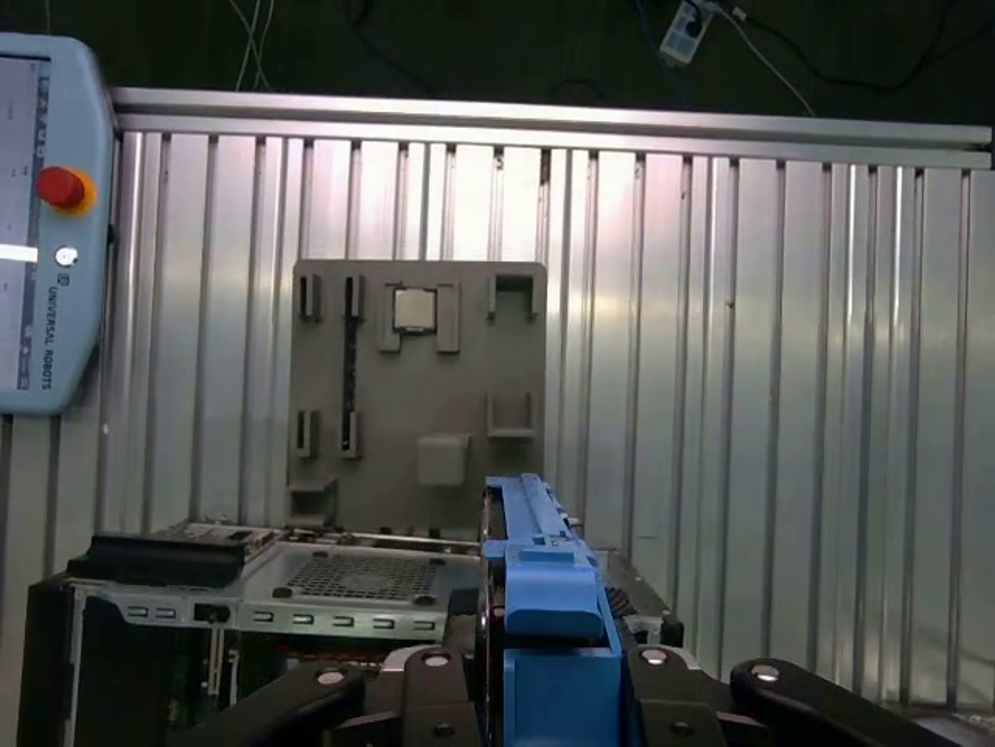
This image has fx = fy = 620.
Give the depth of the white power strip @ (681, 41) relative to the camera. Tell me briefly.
Somewhere near 136.2cm.

